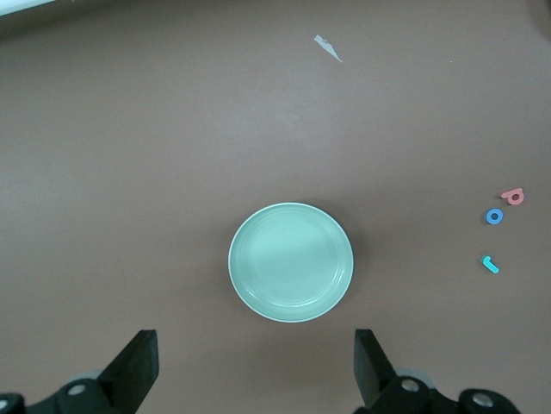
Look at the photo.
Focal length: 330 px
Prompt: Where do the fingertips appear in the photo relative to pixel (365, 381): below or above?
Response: Above.

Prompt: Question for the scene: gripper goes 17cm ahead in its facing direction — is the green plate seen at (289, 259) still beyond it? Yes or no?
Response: Yes.

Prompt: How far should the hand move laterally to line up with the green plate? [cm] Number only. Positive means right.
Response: 2.8

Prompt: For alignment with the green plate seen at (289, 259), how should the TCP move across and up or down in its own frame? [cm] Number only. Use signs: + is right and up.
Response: 2.8, -5.0

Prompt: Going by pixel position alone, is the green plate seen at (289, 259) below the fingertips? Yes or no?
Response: No.

